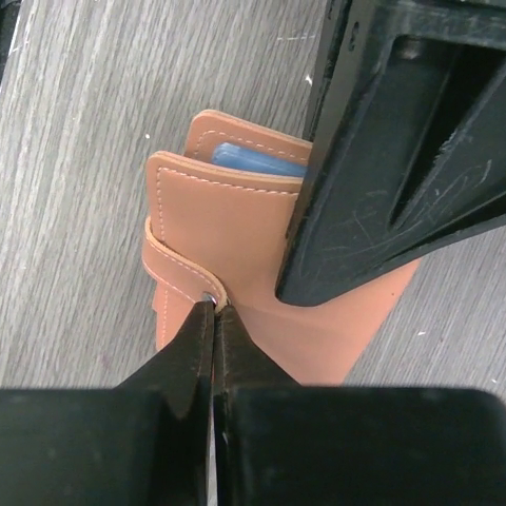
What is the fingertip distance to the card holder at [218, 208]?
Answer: Looks like 4.2cm.
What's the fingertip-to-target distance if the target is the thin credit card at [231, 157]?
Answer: Approximately 5.5cm.
